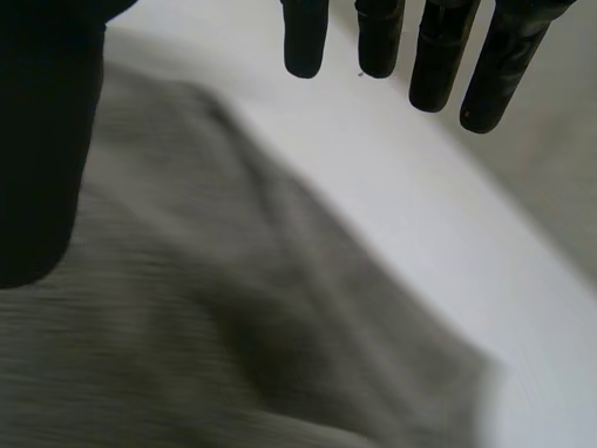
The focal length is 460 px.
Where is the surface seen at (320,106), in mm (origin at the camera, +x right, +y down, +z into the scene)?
(28, -147, 581)

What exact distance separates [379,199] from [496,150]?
279mm

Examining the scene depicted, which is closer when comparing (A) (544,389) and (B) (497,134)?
(A) (544,389)

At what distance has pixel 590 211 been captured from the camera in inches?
23.71

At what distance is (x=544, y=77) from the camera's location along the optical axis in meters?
0.62

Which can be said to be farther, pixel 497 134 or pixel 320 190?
pixel 497 134

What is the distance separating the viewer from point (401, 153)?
60.5 cm

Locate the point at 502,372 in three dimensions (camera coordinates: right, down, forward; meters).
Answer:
(0.183, 0.134, 0.415)

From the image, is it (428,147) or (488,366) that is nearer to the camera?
(488,366)

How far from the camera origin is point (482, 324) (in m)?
0.45

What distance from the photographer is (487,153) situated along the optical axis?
27.05 inches

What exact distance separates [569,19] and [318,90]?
1.070 feet

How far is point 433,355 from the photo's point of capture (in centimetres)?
38.0

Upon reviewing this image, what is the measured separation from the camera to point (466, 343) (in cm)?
41.5

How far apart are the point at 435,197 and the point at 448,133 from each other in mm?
200

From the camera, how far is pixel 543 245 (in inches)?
24.91

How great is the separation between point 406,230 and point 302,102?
0.20m

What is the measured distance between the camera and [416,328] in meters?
0.39

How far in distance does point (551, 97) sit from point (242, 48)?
1.344ft

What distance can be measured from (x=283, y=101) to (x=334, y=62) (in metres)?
0.20

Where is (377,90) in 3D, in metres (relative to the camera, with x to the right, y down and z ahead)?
(0.120, -0.203, 0.712)
